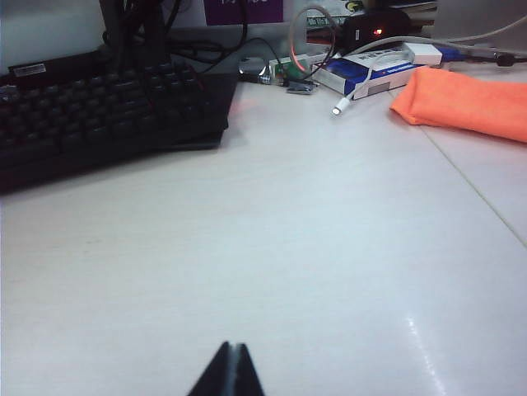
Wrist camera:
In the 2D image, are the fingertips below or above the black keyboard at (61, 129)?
Below.

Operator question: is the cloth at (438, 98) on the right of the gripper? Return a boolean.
True

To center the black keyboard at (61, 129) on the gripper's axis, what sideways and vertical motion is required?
Left: 19.8cm, down: 3.9cm.

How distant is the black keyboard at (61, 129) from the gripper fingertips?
Roughly 35.0cm.

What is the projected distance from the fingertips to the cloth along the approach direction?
Roughly 38.2cm.

